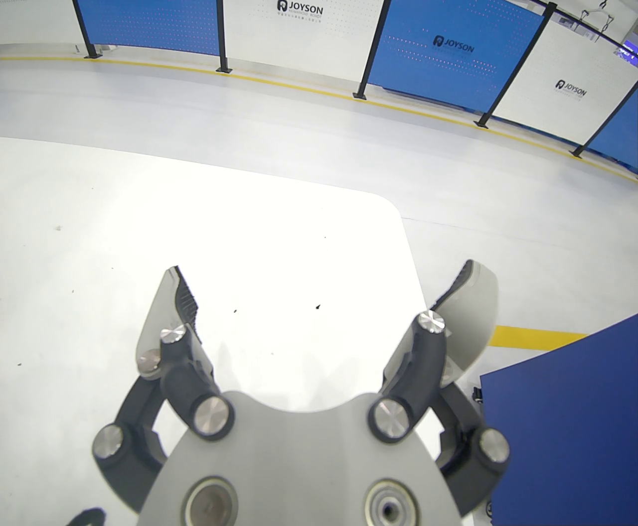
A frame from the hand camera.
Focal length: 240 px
The surface at (68,387) has a depth from the camera of 0.20 metres.
The surface at (100,115) has a depth from the camera of 1.56 metres.
The surface at (219,119) has a depth from the camera of 1.73 metres.
The surface at (508,73) has a depth from the camera of 2.14 metres.
